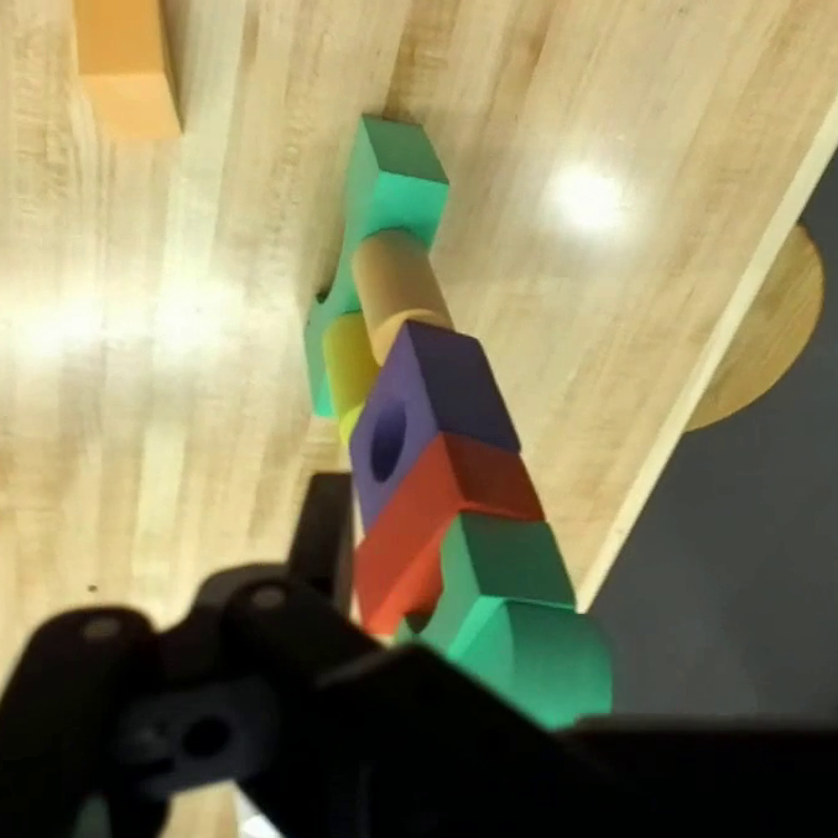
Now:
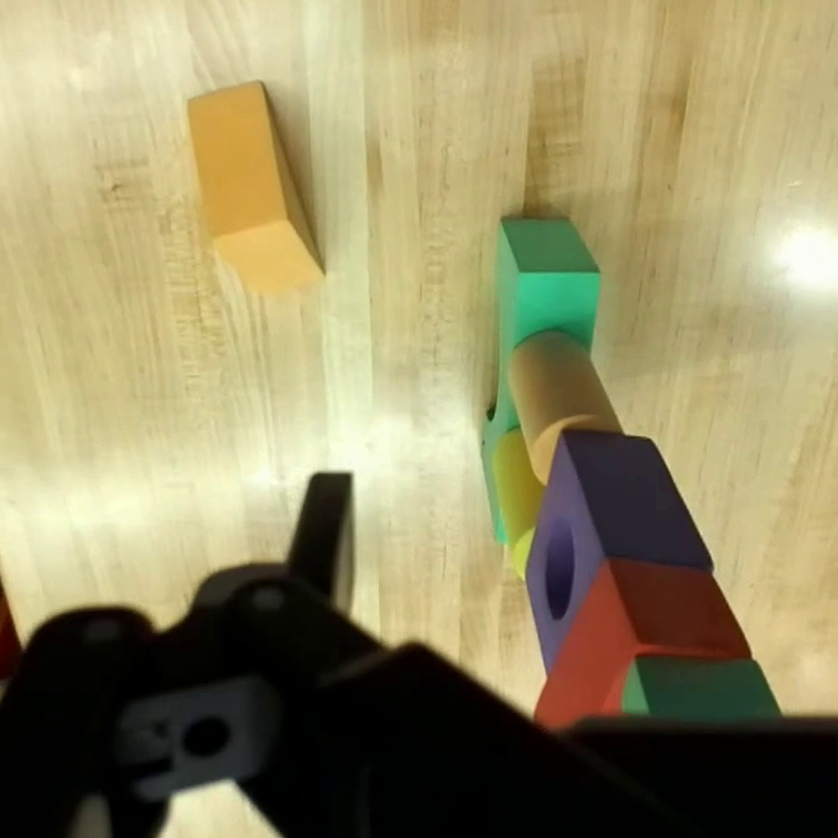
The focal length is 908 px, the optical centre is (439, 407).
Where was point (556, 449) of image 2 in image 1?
[397, 336]
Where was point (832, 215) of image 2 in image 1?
[642, 172]
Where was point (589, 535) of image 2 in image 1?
[425, 411]
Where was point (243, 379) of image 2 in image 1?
[80, 223]
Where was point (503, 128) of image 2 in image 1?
[379, 29]
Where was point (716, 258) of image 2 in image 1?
[541, 190]
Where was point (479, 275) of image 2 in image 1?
[332, 164]
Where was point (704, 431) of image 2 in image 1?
[503, 342]
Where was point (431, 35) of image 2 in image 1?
out of view
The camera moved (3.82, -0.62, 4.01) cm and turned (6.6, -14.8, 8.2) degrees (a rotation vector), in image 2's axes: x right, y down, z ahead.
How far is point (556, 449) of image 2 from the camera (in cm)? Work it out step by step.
Same point in image 1: (397, 336)
Lens distortion: small
Without the rotation = (397, 336) rotated by (-6.6, 14.8, -8.2) degrees = (631, 430)
Shift in x = 631 - 556 = 75 px
Pixels from centre = 631 - 439 = 192 px
Depth = (focal length * move right - pixels from centre * move ahead) / shift = (908 * 3.82 - 192 * 4.01) / 75 = (3468.56 - 769.92) / 75 = 2698.64 / 75 = 36.0 cm
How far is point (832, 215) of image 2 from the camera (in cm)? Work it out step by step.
Same point in image 1: (642, 172)
Lens distortion: small
Without the rotation = (642, 172) rotated by (-6.6, 14.8, -8.2) degrees = (868, 219)
Shift in x = 868 - 832 = 36 px
Pixels from centre = 868 - 439 = 429 px
Depth = (focal length * move right - pixels from centre * move ahead) / shift = (908 * 3.82 - 429 * 4.01) / 36 = (3468.56 - 1720.29) / 36 = 1748.27 / 36 = 48.6 cm
